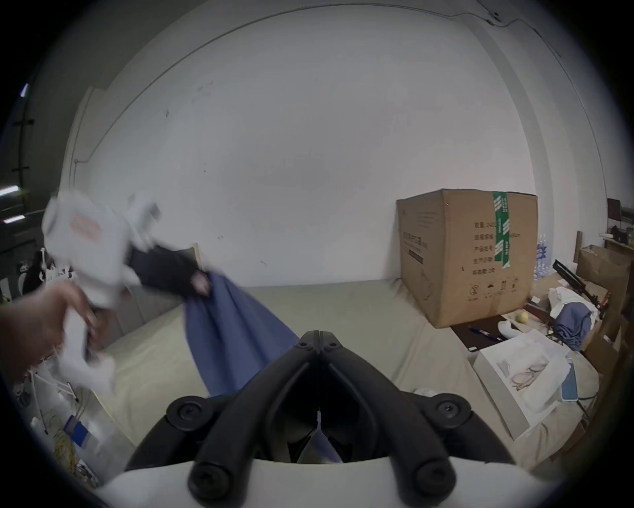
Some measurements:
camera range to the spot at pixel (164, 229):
1383 millimetres
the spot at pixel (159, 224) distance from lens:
1382 millimetres
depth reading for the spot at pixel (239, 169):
1180 millimetres
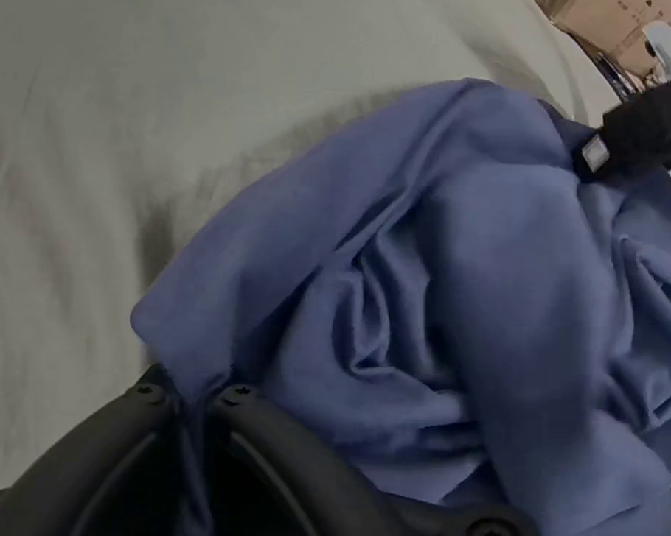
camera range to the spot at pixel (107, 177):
133 millimetres
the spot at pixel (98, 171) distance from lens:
132 millimetres
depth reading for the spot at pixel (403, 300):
163 millimetres
